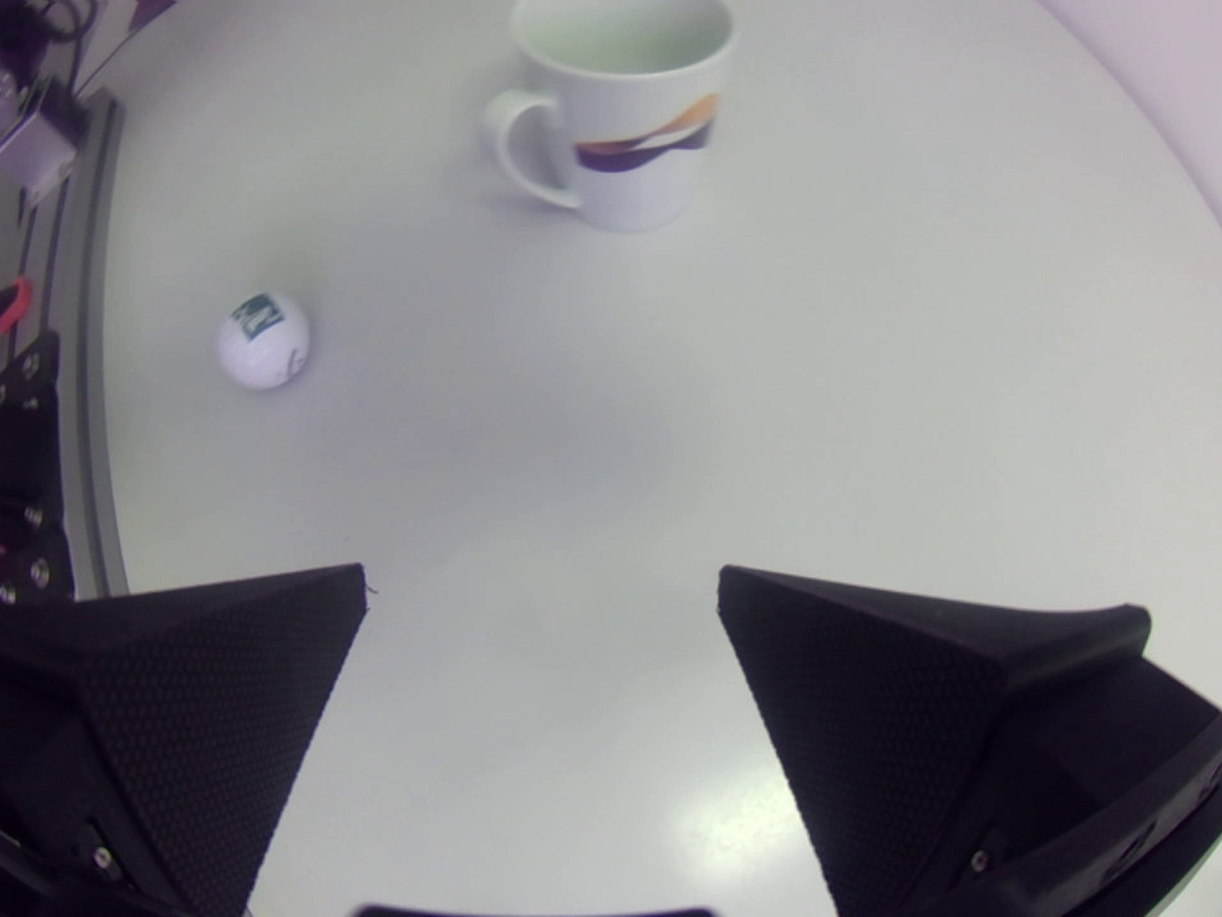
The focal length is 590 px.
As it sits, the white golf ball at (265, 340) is 4.2 cm tall.
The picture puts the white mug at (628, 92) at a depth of 16.6 cm.
